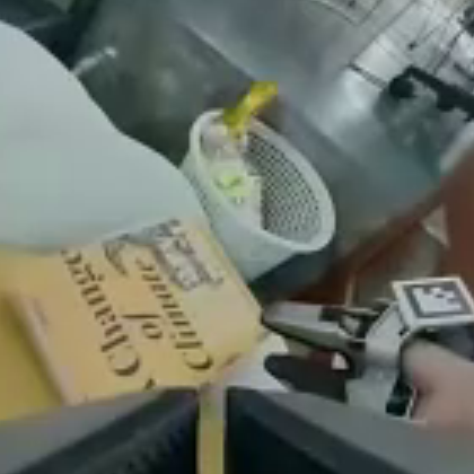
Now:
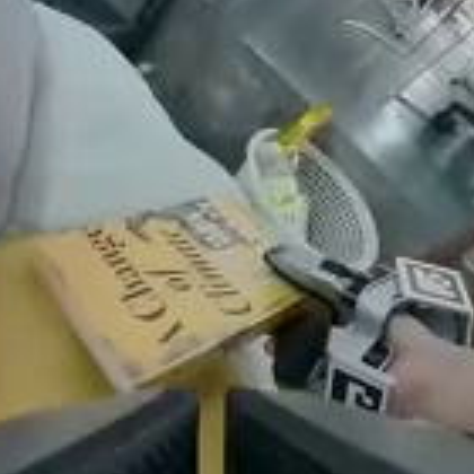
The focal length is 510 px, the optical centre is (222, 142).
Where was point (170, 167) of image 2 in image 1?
[112, 166]
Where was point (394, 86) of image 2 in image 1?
[348, 55]
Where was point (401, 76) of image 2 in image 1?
[354, 44]
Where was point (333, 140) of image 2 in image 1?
[283, 116]
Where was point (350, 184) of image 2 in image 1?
[303, 159]
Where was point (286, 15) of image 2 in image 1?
out of view
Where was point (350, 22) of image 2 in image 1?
out of view
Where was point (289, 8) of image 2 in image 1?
out of view
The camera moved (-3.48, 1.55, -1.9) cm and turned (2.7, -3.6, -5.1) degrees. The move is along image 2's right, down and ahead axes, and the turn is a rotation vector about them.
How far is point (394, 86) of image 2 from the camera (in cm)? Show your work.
Same point in image 1: (348, 55)
Lens distortion: small
Corrected for the turn = (348, 55) rotated by (-2.7, 3.6, 5.1) degrees = (388, 91)
Parallax in x = 388 - 394 = -6 px, too small to triangulate
Estimated depth ≈ 150.3 cm
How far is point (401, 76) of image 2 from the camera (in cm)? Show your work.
Same point in image 1: (354, 44)
Lens distortion: too large to triangulate
Estimated depth ≈ 164.8 cm
